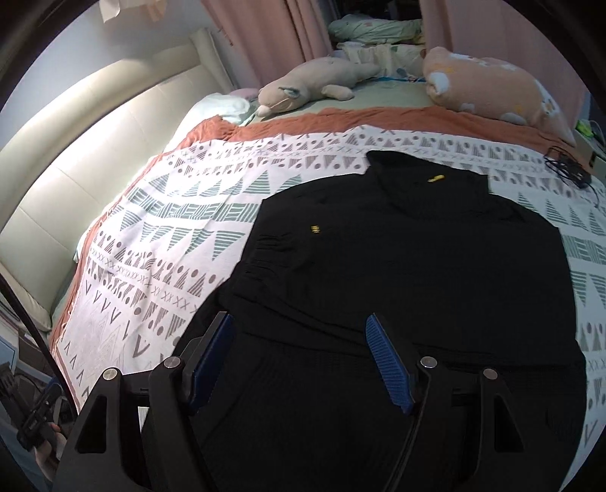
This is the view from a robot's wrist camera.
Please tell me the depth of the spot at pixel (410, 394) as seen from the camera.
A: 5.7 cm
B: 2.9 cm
A

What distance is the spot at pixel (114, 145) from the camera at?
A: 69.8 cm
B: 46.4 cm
A

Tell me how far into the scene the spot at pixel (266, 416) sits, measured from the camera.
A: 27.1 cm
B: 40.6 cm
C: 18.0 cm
C

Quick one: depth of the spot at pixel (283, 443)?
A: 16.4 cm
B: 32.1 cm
A

